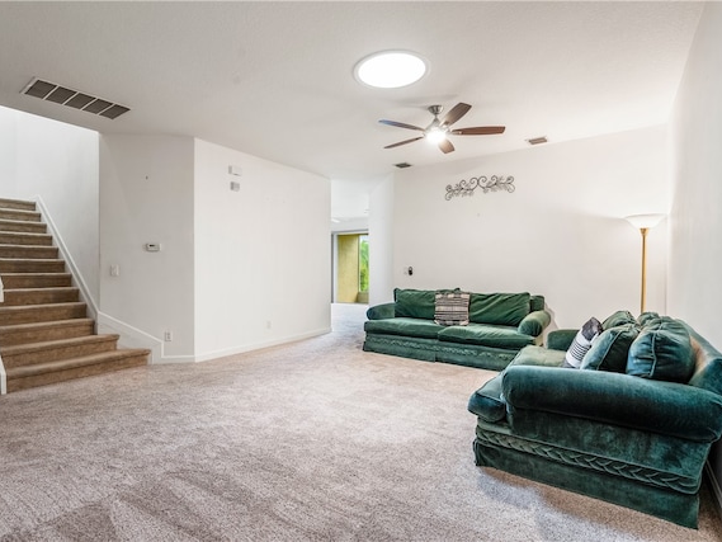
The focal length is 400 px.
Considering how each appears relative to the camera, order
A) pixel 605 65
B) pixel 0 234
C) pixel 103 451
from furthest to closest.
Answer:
1. pixel 0 234
2. pixel 605 65
3. pixel 103 451

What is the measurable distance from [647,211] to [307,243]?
4.37 metres

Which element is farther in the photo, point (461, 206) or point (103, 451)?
point (461, 206)

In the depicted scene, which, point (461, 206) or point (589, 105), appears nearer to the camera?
point (589, 105)

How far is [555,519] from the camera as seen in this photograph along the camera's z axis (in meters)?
1.80

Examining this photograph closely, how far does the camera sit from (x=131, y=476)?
206cm

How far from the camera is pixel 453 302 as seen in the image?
16.7ft

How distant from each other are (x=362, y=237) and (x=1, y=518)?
1113 centimetres

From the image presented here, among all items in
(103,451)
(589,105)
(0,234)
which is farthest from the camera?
(0,234)

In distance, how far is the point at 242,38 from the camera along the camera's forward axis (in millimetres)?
2565

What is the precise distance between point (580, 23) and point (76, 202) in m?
5.55

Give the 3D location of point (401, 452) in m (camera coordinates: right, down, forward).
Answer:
(0.24, 1.07, 2.40)

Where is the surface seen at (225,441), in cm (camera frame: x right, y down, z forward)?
(-86, 107, 251)

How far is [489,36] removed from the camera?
2.63 m

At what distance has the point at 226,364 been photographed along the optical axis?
449 cm

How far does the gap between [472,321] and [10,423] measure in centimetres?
449

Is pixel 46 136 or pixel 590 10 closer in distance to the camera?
pixel 590 10

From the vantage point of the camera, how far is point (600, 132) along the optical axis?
4626 mm

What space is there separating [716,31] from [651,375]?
70.8 inches

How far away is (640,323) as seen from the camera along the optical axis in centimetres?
286

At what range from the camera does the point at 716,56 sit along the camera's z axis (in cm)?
215

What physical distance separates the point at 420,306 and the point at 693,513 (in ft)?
12.2

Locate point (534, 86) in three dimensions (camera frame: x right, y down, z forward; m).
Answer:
(1.43, -1.52, 3.41)
